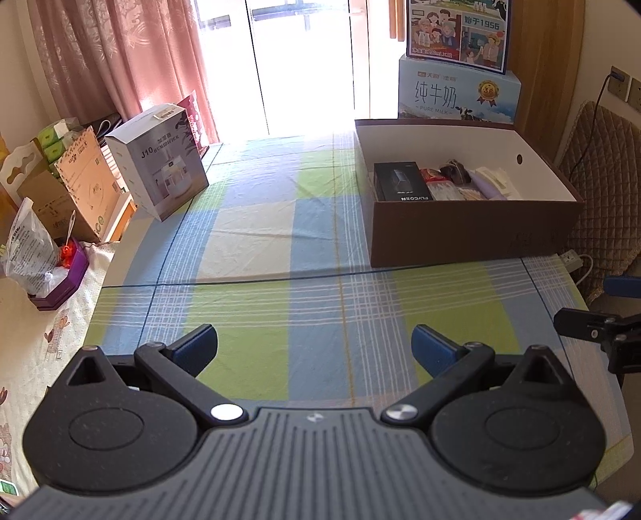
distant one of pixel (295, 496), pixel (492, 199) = pixel (492, 199)
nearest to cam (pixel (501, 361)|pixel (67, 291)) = pixel (501, 361)
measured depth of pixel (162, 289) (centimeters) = 42.6
